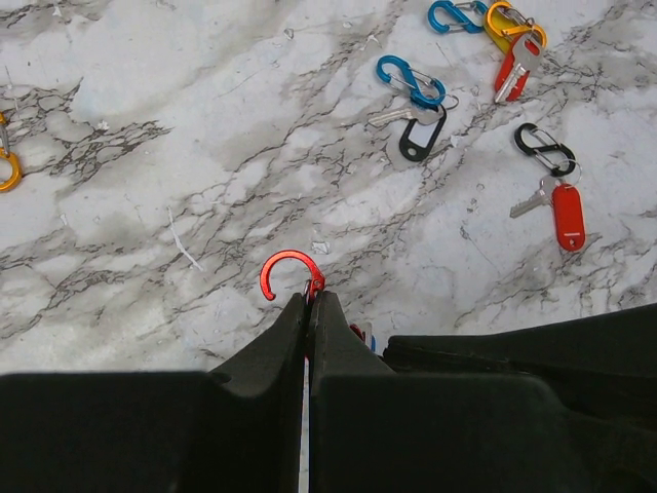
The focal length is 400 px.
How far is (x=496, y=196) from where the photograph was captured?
0.922 feet

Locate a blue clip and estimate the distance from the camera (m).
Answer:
(411, 80), 0.273 m

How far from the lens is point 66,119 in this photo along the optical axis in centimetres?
23.2

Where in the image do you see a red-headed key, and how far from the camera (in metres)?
(567, 216), 0.287 metres

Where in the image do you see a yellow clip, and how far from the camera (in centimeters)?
[510,21], 29.5 centimeters

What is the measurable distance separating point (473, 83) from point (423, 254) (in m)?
0.133

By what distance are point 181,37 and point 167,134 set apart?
0.212 ft

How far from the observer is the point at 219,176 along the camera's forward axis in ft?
0.804

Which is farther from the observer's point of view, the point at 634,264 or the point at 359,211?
the point at 634,264

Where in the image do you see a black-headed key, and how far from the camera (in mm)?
[416,139], 272 mm

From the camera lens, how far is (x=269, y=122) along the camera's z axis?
25.6cm

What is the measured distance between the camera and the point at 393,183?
0.267 metres

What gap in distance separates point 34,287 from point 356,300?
0.596 ft

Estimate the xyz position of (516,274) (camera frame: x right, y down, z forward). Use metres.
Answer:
(0.127, 0.016, 0.276)

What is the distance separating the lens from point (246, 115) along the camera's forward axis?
253mm

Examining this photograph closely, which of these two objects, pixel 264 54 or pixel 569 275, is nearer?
pixel 264 54

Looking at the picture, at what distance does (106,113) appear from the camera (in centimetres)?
23.7

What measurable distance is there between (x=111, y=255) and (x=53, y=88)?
0.104 metres

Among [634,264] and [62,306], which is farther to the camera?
[634,264]

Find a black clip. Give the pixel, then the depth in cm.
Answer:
[545,149], 28.6 cm

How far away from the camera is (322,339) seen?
97 mm

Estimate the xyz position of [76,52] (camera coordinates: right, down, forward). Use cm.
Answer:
(-15.3, -11.9, 23.8)
